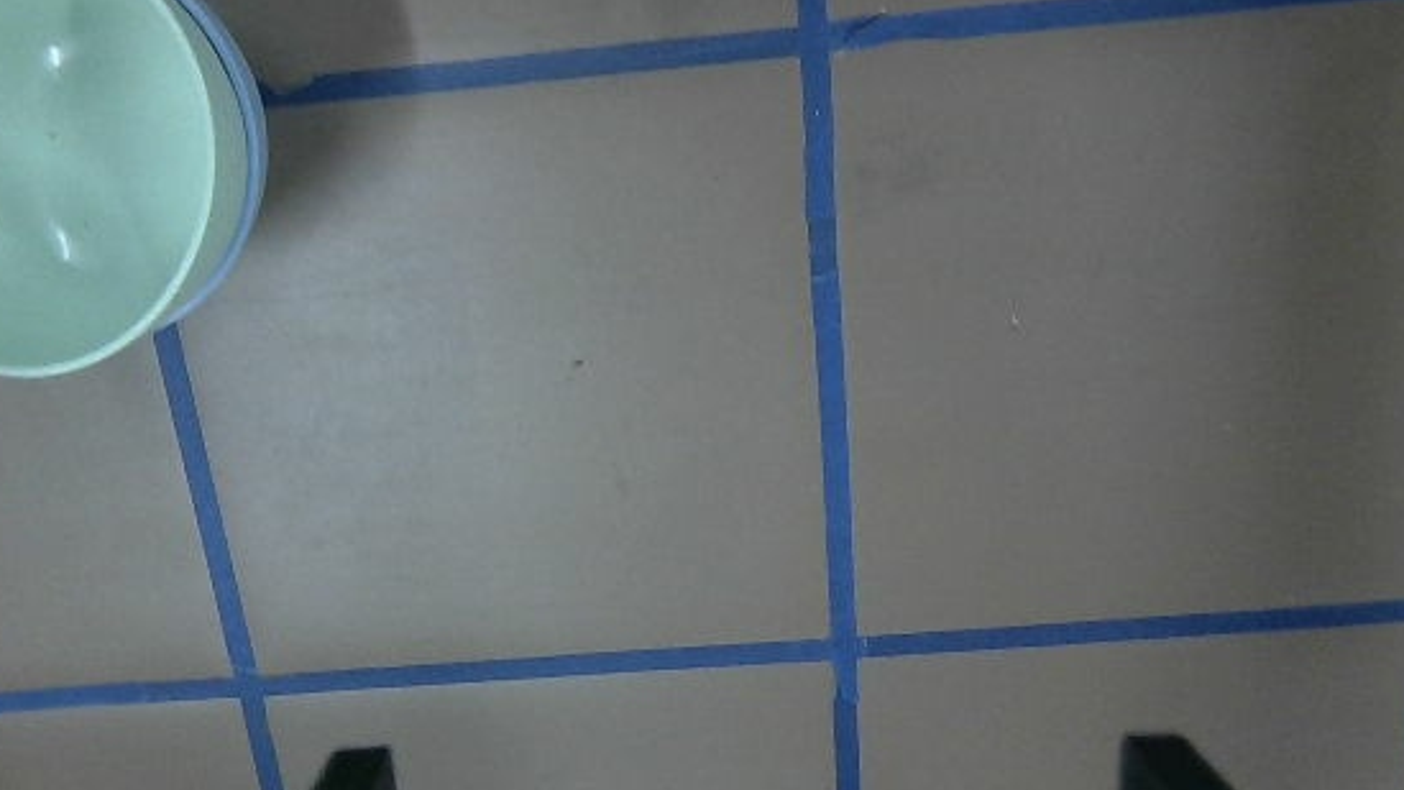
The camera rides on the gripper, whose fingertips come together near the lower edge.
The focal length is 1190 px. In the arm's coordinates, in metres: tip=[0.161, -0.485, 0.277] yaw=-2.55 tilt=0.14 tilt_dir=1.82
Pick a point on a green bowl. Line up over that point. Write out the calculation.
Green bowl: pixel (31, 149)
Going straight down, the gripper lands at: (731, 315)
Gap right in the picture ≈ -0.241 m
Gap up in the picture ≈ 0.067 m
Picture right, in the arm's axes = (cos(yaw), sin(yaw)) = (cos(-2.55), sin(-2.55)) = (-0.830, -0.558)
Picture up, in the arm's axes = (-sin(yaw), cos(yaw)) = (0.558, -0.830)
Move = gap right * picture right + gap up * picture up = -0.241 * (-0.830, -0.558) + 0.067 * (0.558, -0.830) = (0.237, 0.079) m
Target = tip + move = (0.161, -0.485) + (0.237, 0.079) = (0.398, -0.406) m
Length of the move = sqrt(0.237^2 + 0.079^2) = 0.250 m
Lined up to begin with (within 0.02 m)? 0.250 >= 0.02, so no
